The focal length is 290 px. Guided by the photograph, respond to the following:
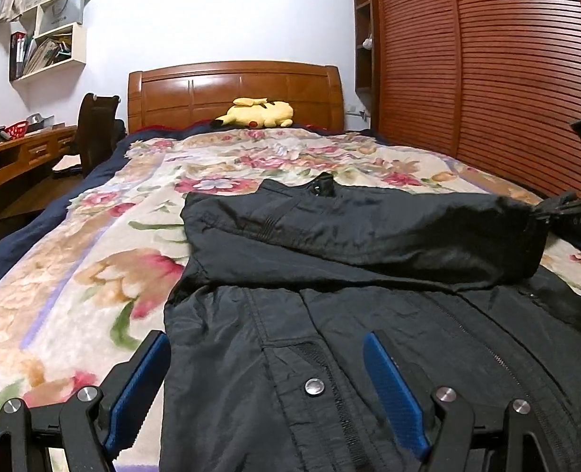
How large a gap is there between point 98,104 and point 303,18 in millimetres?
1483

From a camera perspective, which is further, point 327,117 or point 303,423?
point 327,117

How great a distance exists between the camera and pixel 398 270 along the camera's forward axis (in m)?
0.299

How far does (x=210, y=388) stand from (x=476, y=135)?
1259 mm

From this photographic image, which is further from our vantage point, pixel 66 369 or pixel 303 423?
pixel 66 369

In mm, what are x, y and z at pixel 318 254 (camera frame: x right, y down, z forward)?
(33, 21, 337)

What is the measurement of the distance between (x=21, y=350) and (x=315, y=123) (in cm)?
192.7

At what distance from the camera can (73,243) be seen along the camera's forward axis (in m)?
0.394

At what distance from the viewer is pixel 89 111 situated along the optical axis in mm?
903

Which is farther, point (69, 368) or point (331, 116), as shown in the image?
point (331, 116)

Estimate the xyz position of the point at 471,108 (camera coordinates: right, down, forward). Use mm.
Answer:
(754, -540, 965)

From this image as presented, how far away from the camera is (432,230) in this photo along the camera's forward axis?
0.289 meters

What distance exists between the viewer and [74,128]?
142.6 centimetres

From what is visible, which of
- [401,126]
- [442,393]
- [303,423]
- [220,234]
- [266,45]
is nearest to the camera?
[442,393]

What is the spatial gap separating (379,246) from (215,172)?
2.058 feet

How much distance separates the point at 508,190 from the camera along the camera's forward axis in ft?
2.199

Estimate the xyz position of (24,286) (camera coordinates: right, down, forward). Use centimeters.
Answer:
(-36.7, 6.1, 27.7)

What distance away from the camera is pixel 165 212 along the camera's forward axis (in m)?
0.517

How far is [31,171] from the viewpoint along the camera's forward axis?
3.472ft

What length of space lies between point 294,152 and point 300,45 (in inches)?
45.71

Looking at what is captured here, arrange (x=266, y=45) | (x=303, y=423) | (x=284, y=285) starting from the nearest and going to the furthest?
1. (x=303, y=423)
2. (x=284, y=285)
3. (x=266, y=45)

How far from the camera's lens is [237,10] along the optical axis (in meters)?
1.513

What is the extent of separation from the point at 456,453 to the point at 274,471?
0.109 meters
